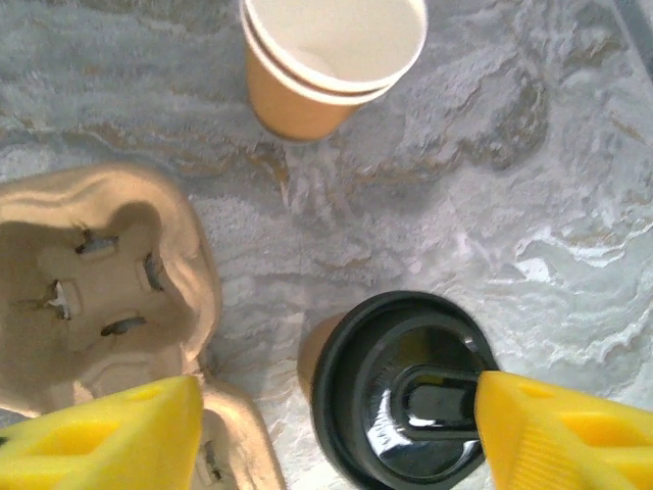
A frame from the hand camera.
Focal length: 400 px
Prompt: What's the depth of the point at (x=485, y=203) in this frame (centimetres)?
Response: around 31.7cm

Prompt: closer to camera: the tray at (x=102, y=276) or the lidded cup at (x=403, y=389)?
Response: the lidded cup

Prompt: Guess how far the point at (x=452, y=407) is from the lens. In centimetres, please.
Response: around 16.3cm

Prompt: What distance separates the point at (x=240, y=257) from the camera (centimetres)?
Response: around 25.3cm

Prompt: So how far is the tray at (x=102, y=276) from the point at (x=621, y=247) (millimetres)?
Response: around 409mm

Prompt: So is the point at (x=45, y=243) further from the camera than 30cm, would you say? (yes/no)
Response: no

